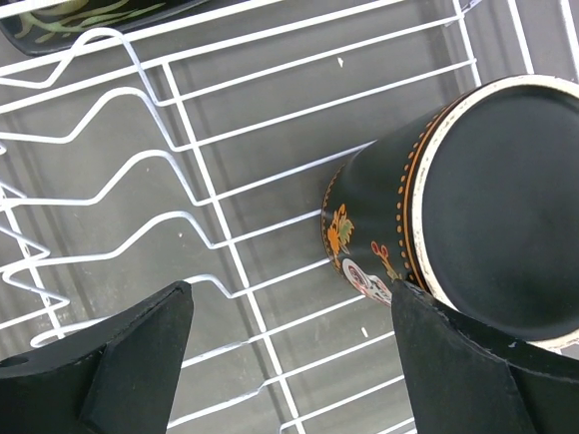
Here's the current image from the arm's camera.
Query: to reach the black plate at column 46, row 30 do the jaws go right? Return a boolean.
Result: False
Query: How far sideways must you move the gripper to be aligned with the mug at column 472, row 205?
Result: Right: 6.5 cm
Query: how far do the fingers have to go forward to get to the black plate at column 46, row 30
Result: Approx. 13.8 cm
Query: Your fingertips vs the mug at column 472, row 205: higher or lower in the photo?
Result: Lower
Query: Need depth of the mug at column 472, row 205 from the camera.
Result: Approx. 13.8 cm
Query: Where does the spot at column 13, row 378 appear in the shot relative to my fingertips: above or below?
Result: Below
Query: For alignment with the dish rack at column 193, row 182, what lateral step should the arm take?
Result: Left: 6.2 cm
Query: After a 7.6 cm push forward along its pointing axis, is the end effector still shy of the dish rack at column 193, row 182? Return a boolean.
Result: True
